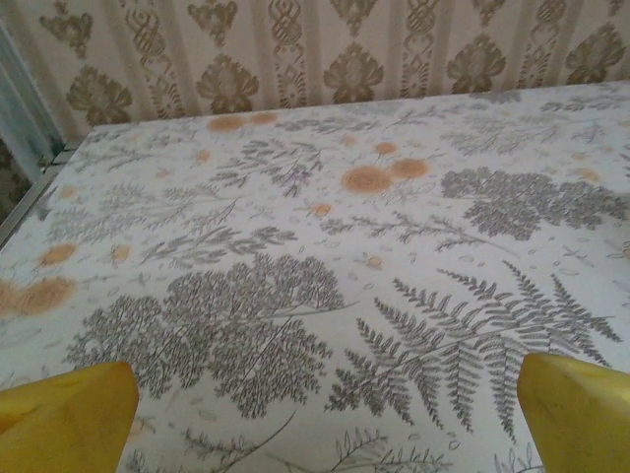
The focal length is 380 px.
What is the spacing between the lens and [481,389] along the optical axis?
0.600ft

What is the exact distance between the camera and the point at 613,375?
0.249 ft

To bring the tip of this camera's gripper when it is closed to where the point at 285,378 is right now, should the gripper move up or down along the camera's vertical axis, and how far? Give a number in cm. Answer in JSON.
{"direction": "down", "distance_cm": 3.7}

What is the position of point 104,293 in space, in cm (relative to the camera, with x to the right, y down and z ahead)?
(-13.5, 3.5, 24.0)

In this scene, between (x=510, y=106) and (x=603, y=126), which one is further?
(x=510, y=106)

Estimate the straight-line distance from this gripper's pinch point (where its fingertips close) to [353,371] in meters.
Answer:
0.106

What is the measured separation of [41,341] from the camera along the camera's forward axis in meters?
0.216

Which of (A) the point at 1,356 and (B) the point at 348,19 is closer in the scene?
(A) the point at 1,356

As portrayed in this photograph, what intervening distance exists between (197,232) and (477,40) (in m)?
0.366

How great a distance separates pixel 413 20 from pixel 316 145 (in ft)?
0.580

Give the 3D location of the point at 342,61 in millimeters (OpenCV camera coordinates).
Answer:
(26, -193, 420)

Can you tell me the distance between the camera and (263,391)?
0.617 feet

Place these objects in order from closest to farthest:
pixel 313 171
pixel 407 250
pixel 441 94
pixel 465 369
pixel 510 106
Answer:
pixel 465 369 < pixel 407 250 < pixel 313 171 < pixel 510 106 < pixel 441 94

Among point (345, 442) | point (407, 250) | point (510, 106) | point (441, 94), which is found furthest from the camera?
point (441, 94)

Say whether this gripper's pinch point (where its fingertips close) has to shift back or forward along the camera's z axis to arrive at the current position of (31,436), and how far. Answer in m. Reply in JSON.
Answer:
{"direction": "back", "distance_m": 0.030}

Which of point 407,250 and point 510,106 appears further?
point 510,106

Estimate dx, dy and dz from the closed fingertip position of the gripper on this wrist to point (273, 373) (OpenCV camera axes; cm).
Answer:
(-2.5, 3.5, 10.1)

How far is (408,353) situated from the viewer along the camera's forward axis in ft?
0.654

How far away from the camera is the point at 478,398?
18.0cm

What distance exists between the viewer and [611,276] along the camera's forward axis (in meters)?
0.230

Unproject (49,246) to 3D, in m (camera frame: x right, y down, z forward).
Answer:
(-0.196, 0.007, 0.277)

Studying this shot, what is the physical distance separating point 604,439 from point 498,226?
220 millimetres

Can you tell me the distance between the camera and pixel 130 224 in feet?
0.957

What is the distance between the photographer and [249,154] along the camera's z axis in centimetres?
36.1

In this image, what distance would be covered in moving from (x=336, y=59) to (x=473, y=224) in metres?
0.253

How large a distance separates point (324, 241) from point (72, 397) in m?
0.201

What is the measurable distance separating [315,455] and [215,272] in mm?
129
